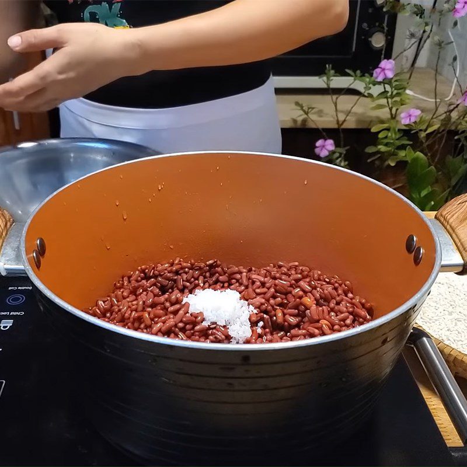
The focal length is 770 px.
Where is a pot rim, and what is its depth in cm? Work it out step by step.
Position in the image: (236, 346)
Endpoints: (26, 273), (435, 276)
Apparent size = √((435 − 26)² + (276 − 273)²) = 409 px
Real size ≈ 24.7 cm
Distance = focal length × real size ÷ apparent size = 770 × 24.7 ÷ 409 = 46.5 cm
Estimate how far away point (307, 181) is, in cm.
65.6
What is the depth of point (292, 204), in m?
0.676
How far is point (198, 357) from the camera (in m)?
0.458
